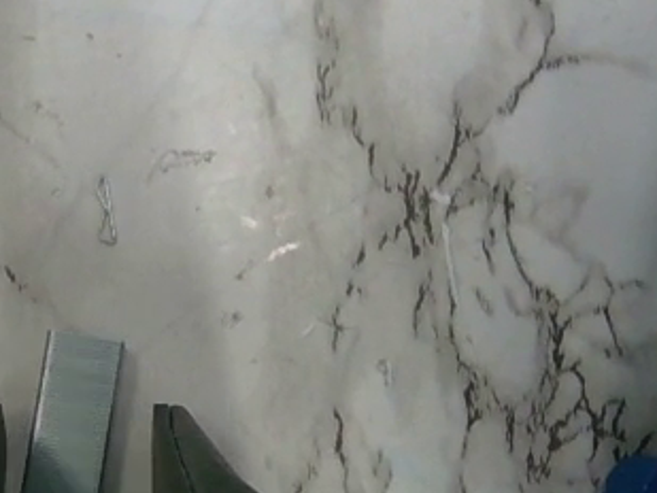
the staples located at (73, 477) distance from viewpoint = 14.1 cm.
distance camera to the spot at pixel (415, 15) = 17.6 cm.
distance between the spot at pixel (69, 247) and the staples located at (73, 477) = 4.0 cm.
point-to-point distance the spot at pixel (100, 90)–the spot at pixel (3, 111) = 1.8 cm.
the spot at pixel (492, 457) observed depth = 15.8 cm.
